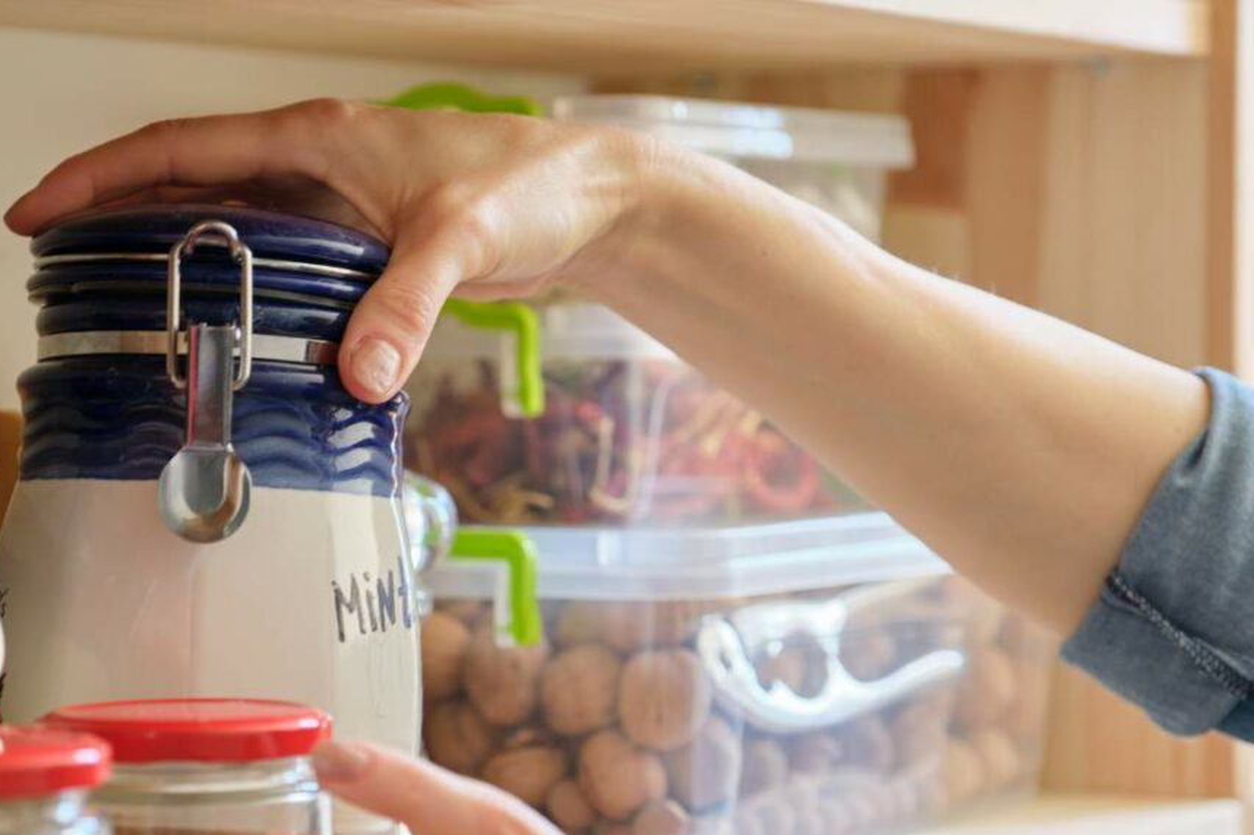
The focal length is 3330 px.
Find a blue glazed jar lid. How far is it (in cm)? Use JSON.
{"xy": [242, 220], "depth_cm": 90.6}
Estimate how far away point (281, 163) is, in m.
1.00
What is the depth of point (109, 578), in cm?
90.7
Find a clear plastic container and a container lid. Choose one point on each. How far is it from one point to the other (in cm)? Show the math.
Clear plastic container: pixel (738, 693), depth ≈ 117.6 cm
Container lid: pixel (708, 562), depth ≈ 116.8 cm
Offset in the image plane ≈ 4.8 cm
Depth offset = 117.6 − 116.8 = 0.8 cm
Straight-line distance = √(offset in the image plane² + depth offset²) = √(4.8² + 0.8²) = 4.9 cm
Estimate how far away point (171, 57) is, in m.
1.23
